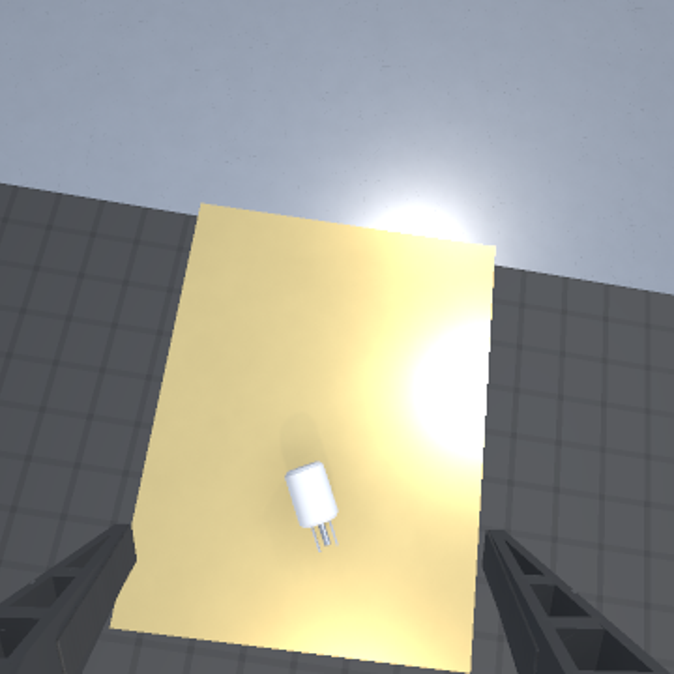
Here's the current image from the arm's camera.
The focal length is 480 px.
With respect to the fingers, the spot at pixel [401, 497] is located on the right.
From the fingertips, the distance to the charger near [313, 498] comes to 7.5 in.
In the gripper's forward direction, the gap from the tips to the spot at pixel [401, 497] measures 7.7 in.
